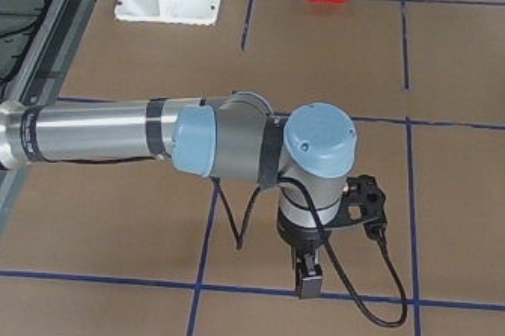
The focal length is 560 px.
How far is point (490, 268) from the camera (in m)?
1.04
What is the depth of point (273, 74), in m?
1.32
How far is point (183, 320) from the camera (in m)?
0.99
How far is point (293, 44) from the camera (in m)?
1.37
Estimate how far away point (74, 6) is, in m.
2.63
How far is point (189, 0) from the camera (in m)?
1.44
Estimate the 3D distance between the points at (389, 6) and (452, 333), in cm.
83.0
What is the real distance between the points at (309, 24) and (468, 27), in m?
0.40
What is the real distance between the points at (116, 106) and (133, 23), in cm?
74.8
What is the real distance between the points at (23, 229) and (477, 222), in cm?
89.0
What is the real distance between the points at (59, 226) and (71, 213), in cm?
3.4
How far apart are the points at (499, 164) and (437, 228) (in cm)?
21.2
